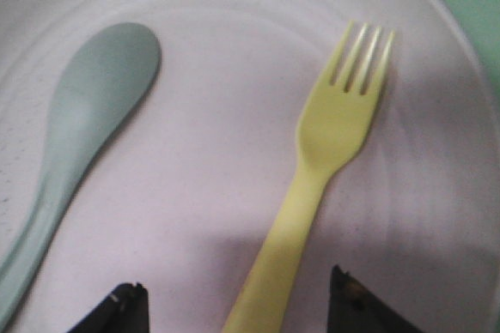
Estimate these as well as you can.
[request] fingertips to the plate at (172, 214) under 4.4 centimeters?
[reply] no
